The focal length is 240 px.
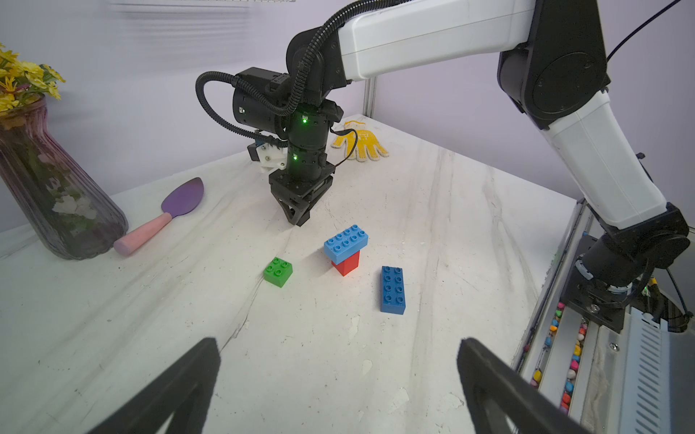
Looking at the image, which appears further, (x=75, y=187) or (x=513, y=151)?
(x=513, y=151)

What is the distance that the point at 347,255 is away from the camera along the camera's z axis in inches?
14.42

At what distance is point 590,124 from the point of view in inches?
9.93

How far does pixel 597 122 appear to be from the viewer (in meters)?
0.250

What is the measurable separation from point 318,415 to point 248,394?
0.082m

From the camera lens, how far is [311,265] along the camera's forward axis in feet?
1.336

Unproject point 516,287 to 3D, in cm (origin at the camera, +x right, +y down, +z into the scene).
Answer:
(28.3, 11.2, 39.8)

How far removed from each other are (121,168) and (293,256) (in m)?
0.430

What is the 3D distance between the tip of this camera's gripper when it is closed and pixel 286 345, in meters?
0.252

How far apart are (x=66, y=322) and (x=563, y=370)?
645mm

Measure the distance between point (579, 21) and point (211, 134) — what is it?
0.676m

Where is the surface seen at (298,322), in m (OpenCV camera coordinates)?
(-0.063, 0.139, 0.335)

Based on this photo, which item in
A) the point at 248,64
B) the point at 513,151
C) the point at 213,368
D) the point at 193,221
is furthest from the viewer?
the point at 513,151

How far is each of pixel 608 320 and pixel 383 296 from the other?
332 mm

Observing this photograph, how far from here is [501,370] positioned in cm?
7.6

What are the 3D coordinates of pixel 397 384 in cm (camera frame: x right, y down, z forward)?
(6.4, 18.8, 28.6)

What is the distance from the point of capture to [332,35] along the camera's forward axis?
0.851ft

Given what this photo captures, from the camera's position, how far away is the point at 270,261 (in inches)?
16.10

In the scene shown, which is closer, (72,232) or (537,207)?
(72,232)

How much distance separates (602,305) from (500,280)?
14.0cm

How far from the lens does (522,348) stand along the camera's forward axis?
12.85 inches

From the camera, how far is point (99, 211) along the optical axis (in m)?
0.387

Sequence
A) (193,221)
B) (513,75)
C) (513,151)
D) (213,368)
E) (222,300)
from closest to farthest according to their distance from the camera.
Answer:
(213,368), (513,75), (222,300), (193,221), (513,151)

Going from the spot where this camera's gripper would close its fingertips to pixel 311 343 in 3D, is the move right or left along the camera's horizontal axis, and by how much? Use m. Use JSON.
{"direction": "left", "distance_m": 0.042}

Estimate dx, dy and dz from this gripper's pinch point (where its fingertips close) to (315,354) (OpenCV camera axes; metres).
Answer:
(-0.035, 0.115, 0.211)

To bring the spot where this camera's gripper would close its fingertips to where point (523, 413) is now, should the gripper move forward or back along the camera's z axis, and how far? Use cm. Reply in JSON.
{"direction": "back", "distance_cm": 3.0}
